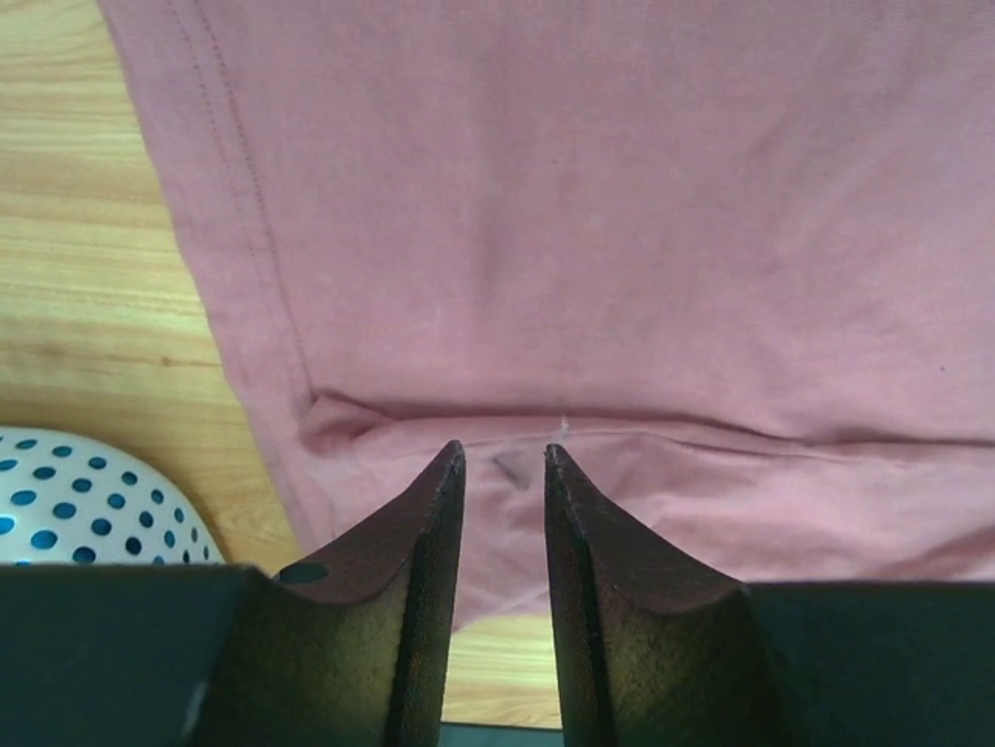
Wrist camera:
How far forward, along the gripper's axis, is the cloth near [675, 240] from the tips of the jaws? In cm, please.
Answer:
Looks like 6.5 cm.
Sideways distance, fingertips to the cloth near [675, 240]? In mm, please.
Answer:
50 mm right, more or less.
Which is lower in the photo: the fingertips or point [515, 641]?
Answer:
Point [515, 641] is lower in the photo.
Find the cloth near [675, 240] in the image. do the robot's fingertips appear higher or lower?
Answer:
The robot's fingertips are lower in the image.
